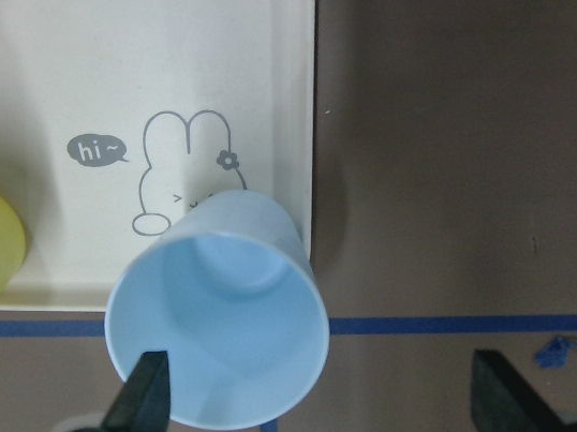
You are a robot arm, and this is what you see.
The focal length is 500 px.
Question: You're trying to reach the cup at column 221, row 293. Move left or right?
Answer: Horizontally, the cup at column 221, row 293 is offset from the gripper to the left.

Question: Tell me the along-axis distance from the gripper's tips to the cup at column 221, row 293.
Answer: The approach-axis offset between the TCP and the cup at column 221, row 293 is 89 mm.

